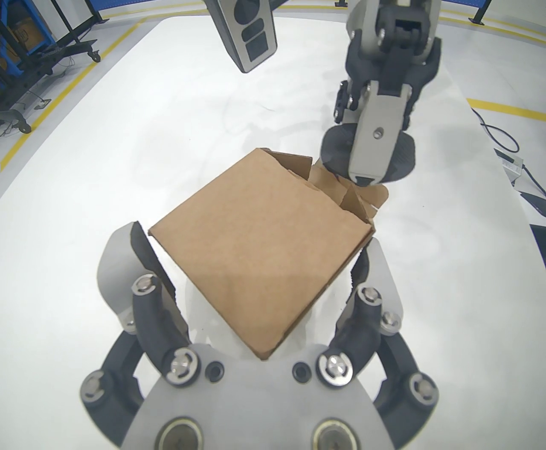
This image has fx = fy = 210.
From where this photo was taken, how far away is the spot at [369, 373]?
0.136 meters.

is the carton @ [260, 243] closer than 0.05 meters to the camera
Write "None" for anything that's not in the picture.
No.

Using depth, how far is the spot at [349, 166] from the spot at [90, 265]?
0.226 meters.

